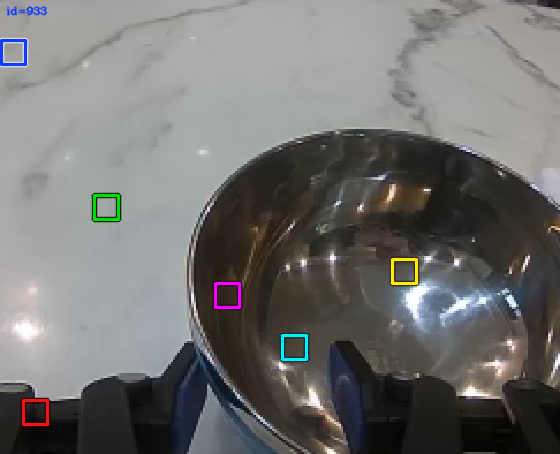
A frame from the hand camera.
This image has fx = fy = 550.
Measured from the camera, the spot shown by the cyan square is 167 mm away.
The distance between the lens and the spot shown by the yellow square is 190 mm.
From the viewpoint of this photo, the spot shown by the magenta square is 158 mm away.
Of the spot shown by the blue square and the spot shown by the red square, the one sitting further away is the spot shown by the blue square.
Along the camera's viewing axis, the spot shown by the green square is 256 mm out.
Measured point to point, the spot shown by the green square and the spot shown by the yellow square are 147 mm apart.
